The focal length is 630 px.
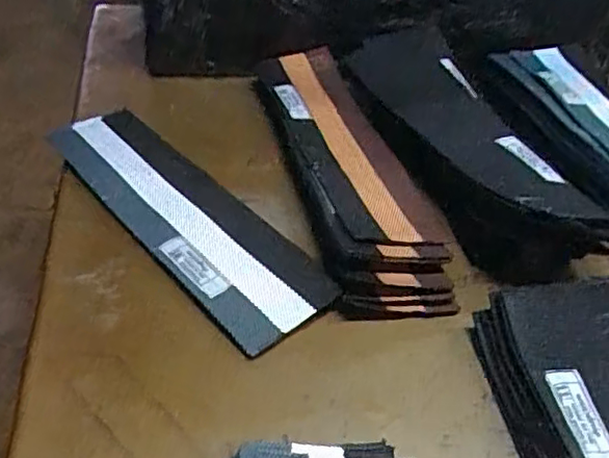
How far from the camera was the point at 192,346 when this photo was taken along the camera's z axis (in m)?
0.373

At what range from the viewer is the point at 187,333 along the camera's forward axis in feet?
1.245

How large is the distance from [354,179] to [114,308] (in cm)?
19.8

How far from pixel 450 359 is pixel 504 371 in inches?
1.24

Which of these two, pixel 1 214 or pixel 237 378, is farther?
pixel 1 214

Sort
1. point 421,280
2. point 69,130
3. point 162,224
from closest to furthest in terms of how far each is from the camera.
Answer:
point 421,280, point 162,224, point 69,130

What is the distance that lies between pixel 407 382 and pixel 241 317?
105 millimetres

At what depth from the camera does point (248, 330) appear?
376mm

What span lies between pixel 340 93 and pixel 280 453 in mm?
388

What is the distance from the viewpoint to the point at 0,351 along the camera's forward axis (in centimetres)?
133.0

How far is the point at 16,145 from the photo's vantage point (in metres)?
1.923

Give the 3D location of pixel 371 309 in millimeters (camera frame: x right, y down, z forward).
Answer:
(42, 51, 395)

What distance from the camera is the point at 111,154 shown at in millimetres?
518

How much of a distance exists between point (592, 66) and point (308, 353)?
562mm

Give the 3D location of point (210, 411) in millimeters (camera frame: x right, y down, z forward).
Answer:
(-51, 99, 340)

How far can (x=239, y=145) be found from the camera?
62.6 centimetres

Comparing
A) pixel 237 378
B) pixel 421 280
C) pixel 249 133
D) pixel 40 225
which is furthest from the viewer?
pixel 40 225

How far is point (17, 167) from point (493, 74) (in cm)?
160.2

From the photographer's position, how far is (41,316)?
382mm

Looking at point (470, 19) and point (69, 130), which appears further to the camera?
point (470, 19)

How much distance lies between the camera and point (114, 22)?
2.581 feet

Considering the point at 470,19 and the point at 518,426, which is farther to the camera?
the point at 470,19

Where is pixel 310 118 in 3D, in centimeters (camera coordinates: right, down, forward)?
(0.5, -9.5, 53.9)
